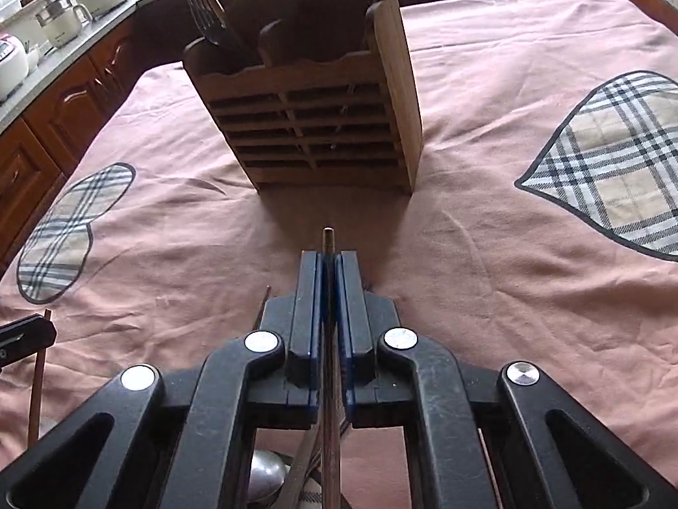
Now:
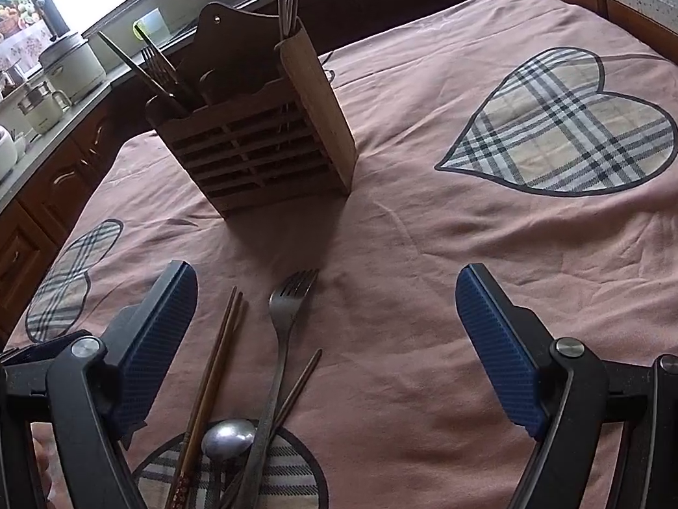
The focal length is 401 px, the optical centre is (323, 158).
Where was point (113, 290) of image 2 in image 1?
[119, 257]
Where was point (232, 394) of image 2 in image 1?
hidden
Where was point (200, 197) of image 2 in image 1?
[230, 159]
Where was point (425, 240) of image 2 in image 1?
[500, 275]
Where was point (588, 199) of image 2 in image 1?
[674, 266]
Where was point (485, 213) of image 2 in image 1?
[568, 256]
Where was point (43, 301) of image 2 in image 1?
[38, 249]
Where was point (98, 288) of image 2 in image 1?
[101, 248]
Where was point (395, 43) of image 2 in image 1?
[465, 17]
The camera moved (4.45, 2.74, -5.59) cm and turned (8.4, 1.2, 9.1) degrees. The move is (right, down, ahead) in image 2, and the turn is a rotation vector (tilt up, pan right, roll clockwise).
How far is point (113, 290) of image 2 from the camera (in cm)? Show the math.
Match in image 1: (119, 257)
Lens distortion: too large to triangulate
Depth ~ 36.1 cm
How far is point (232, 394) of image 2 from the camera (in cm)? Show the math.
Match in image 1: hidden, so can't triangulate
Depth ~ 22.1 cm
